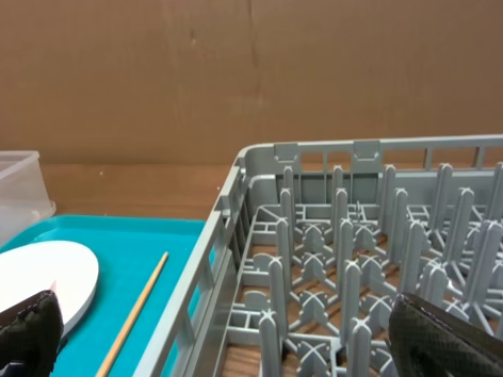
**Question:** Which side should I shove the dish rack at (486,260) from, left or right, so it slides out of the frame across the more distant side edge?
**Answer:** Right.

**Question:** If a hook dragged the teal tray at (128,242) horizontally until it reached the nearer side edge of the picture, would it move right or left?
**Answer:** Left.

